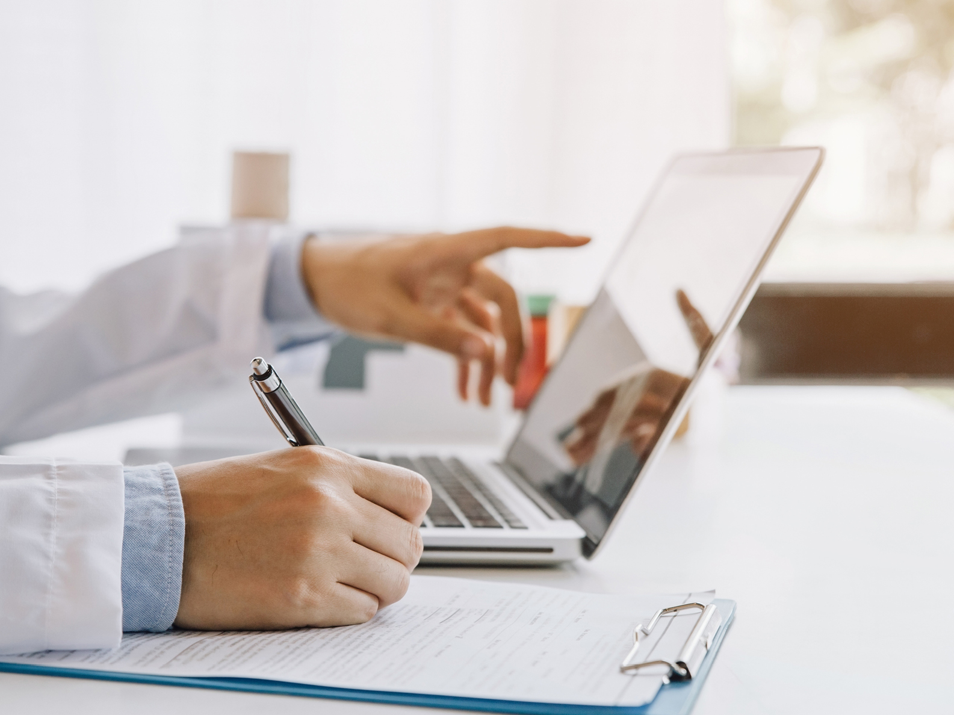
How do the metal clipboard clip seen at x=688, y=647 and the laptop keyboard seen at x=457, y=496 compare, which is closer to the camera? metal clipboard clip
